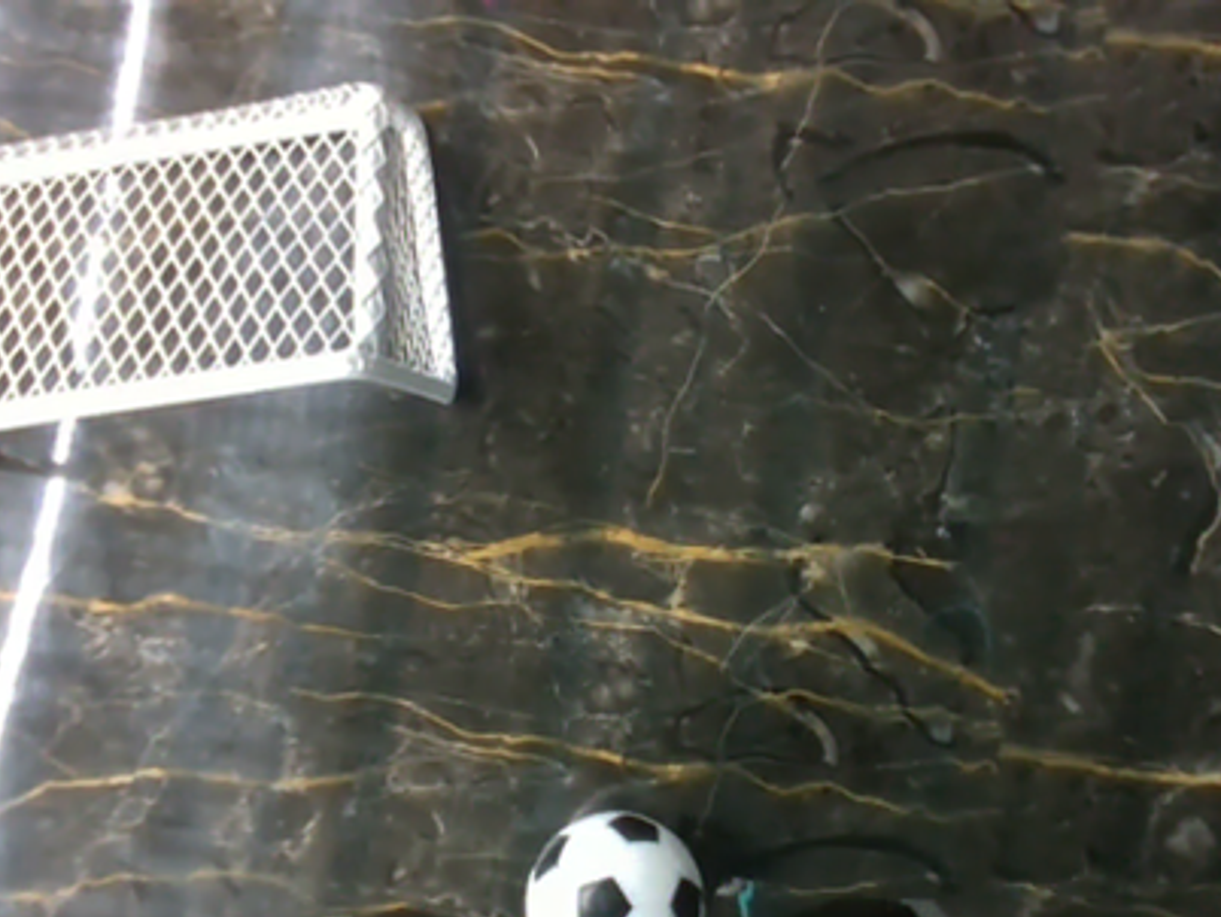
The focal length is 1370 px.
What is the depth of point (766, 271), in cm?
28.8
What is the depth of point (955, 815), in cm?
28.3
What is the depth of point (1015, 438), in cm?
28.2
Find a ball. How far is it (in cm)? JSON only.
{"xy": [615, 897], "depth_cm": 25.5}
